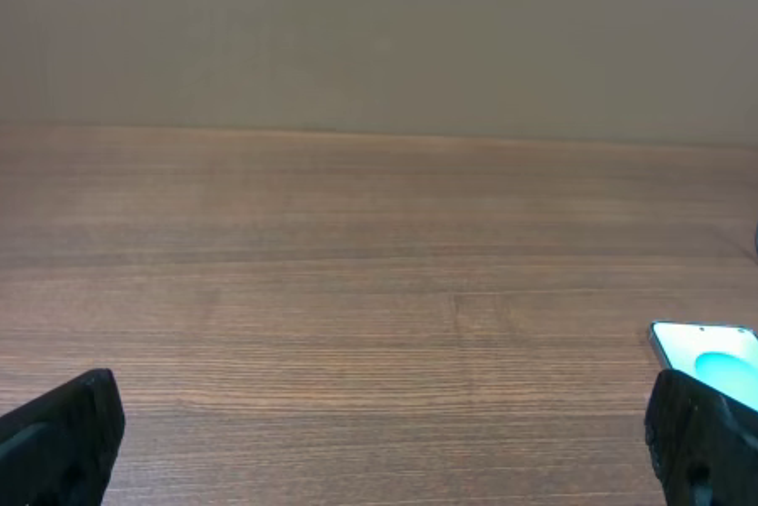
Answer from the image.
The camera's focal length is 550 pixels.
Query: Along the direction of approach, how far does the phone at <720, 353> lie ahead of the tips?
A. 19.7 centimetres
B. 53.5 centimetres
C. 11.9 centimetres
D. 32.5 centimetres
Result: A.
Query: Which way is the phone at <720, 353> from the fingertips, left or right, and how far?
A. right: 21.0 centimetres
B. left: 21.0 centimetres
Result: A.
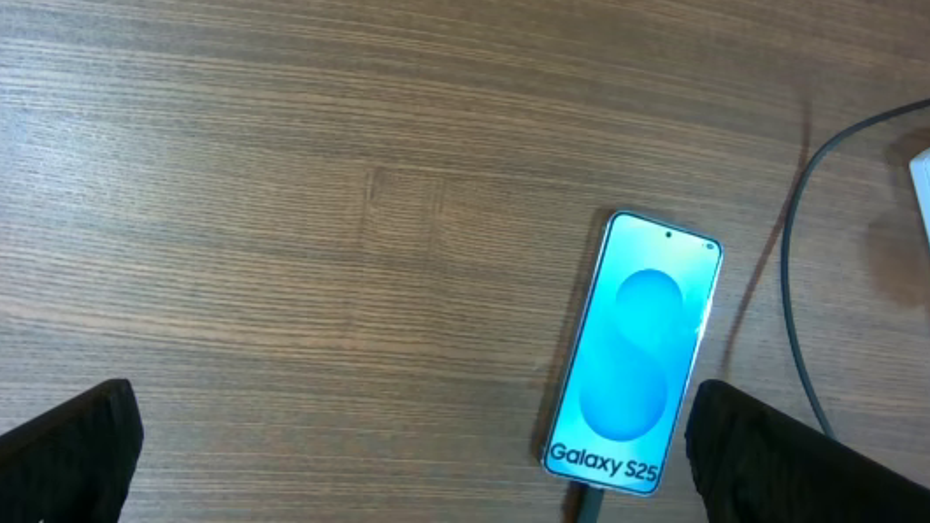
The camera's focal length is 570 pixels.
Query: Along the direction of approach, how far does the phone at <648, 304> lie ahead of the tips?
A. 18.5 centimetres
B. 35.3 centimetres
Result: A.
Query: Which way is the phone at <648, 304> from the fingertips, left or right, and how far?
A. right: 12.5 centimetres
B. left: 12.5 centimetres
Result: A.
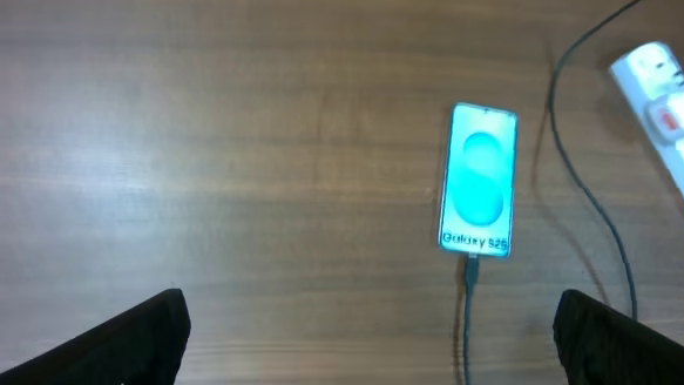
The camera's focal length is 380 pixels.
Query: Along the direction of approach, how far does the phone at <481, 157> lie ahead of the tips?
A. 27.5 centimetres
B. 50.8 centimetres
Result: A.
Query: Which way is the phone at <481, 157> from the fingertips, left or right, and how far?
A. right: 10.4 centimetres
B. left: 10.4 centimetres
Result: A.
